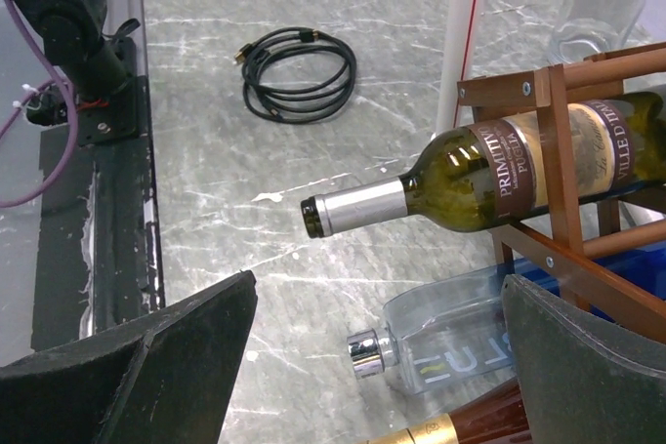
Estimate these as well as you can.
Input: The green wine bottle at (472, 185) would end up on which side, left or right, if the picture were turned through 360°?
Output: right
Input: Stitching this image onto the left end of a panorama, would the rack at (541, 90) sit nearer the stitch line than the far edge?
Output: yes
